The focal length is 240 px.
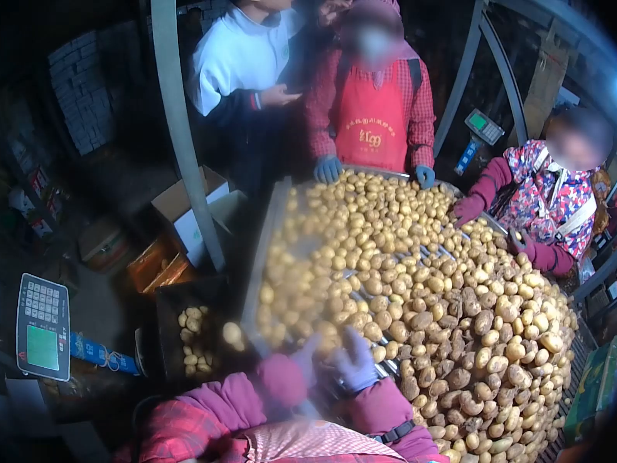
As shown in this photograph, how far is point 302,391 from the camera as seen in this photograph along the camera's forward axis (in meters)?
0.334

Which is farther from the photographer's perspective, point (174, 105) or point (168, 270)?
point (168, 270)

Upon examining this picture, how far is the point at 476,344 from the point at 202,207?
0.782 m

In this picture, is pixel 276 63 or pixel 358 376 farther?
pixel 276 63

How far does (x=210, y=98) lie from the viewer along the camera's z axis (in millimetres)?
643

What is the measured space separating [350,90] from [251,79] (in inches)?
14.87

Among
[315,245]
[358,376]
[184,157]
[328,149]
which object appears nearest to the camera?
[358,376]

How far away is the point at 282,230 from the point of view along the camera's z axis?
75.0 centimetres

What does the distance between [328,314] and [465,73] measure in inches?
61.41

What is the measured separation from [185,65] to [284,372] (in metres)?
0.890

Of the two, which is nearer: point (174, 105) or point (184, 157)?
point (174, 105)

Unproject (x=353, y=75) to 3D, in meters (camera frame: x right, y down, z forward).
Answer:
(0.178, -0.597, 0.762)

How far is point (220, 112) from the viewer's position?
29.08 inches

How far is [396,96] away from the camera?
76.8 centimetres

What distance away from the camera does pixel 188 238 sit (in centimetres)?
123.0

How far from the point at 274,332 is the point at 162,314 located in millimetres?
407

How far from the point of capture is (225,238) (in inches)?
41.33

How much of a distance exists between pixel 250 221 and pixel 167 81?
99.6 centimetres

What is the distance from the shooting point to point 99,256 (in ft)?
4.369

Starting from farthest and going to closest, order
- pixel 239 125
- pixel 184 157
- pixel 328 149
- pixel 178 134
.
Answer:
1. pixel 328 149
2. pixel 239 125
3. pixel 184 157
4. pixel 178 134

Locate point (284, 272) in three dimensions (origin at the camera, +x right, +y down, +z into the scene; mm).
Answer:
(-64, 110, 634)

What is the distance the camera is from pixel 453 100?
1.091 meters

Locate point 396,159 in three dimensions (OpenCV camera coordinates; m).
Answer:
(0.382, -0.310, 0.945)
